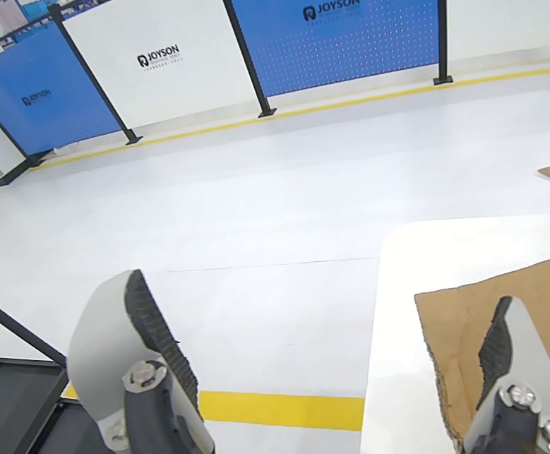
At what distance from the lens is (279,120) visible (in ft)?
9.307

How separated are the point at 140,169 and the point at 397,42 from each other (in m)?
2.137

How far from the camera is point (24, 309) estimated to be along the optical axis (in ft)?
5.998

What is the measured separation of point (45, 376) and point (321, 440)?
75.0 centimetres

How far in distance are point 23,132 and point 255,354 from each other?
3863 millimetres

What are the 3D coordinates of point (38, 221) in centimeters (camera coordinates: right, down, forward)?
(-171.8, -3.4, 270.2)

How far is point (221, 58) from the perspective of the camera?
2871 millimetres

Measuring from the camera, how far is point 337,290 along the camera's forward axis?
1.268m

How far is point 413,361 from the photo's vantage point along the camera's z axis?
0.277m

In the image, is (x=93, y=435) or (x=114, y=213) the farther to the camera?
(x=114, y=213)

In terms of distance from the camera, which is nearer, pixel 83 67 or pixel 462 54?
pixel 462 54

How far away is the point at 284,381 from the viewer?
1040 millimetres

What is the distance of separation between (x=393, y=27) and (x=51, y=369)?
2.717 metres

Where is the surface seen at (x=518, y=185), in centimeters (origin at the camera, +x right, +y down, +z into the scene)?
(108.1, -20.2, 140.1)

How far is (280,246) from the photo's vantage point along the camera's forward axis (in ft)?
5.178

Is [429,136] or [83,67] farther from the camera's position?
[83,67]

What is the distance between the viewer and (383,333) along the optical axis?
310mm

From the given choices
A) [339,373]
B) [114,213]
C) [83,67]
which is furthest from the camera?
[83,67]

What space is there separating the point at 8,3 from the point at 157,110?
4180mm

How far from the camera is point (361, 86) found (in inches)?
111.37

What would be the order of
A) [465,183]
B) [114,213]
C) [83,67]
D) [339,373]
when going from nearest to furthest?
[339,373], [465,183], [114,213], [83,67]

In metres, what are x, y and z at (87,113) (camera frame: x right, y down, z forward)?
(-1.705, -1.024, 3.492)

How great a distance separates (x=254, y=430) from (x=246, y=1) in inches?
106.65
